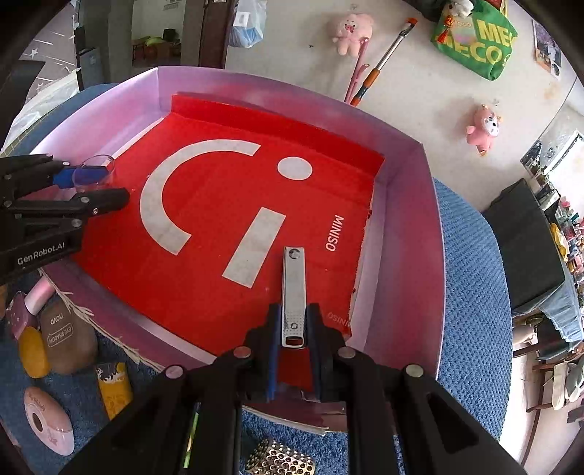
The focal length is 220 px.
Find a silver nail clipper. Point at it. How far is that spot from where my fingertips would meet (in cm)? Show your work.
Where the fingertips would meet: at (294, 315), depth ≈ 12.9 cm
Silver nail clipper: at (292, 274), depth ≈ 13.4 cm
Forward = object depth - fingertip depth = 13.4 - 12.9 = 0.5 cm
Right of the fingertips ≈ -0.1 cm
Down from the fingertips ≈ -2.4 cm
Straight-line distance = √(forward² + right² + down²) = √(0.5² + (-0.1)² + (-2.4)²) = 2.5 cm
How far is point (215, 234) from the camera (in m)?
0.148
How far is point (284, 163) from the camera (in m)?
0.194
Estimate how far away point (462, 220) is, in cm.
24.2
